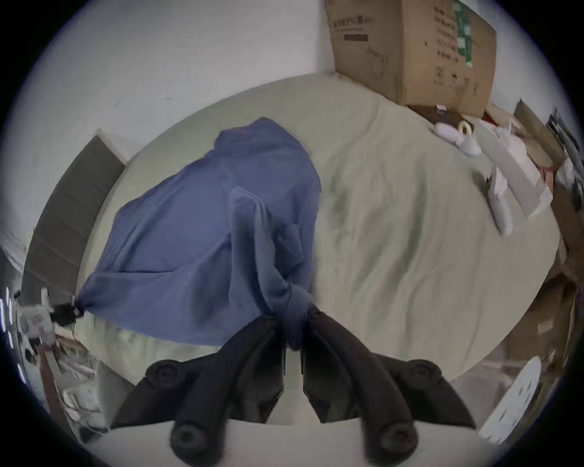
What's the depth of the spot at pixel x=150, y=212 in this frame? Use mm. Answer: 304
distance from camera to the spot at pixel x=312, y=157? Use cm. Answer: 28.4
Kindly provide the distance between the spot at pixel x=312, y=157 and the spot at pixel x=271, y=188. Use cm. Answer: 9.8
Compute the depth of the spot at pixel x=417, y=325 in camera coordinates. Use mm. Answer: 140
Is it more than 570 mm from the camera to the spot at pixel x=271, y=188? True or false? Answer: False
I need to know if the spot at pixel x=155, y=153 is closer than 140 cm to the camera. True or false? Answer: True
